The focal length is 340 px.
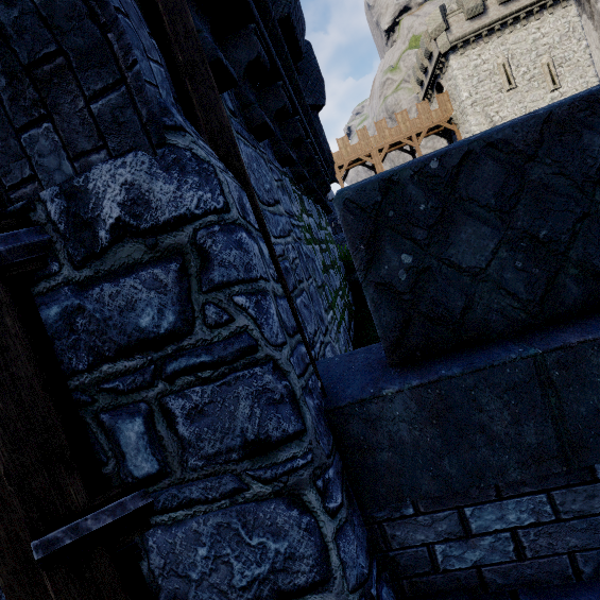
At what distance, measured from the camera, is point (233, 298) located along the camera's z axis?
4.31 feet

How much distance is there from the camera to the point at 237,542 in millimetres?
1420

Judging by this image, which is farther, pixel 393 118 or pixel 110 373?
pixel 393 118

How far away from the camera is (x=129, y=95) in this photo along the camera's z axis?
1.25 metres

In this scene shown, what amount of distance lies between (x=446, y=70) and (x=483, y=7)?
4.68m

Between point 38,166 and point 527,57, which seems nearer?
point 38,166

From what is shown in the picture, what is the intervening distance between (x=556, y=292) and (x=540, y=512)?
0.99m

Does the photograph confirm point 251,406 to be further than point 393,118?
No

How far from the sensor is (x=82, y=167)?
1343 mm

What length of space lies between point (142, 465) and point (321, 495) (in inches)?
30.1

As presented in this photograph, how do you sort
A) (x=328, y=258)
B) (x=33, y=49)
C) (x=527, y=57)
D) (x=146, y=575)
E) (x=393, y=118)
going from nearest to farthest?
(x=33, y=49)
(x=146, y=575)
(x=328, y=258)
(x=527, y=57)
(x=393, y=118)

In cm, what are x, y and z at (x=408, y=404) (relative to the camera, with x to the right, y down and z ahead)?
(49, 47, 153)

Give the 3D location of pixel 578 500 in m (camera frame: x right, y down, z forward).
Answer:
(1.20, 0.86, 1.45)

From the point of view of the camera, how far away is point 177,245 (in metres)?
1.31

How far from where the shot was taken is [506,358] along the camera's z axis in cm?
145

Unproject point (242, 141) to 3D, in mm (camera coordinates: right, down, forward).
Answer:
(-463, -1278, 2736)

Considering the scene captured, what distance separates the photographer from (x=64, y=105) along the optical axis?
4.25 feet

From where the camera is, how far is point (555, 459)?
1.44 metres

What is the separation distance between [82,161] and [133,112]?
0.96 feet

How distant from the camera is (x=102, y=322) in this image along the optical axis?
141 centimetres

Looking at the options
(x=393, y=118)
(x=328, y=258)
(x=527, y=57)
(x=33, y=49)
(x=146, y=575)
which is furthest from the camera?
(x=393, y=118)

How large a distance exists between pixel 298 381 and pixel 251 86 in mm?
3015

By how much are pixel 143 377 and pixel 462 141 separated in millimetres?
1812
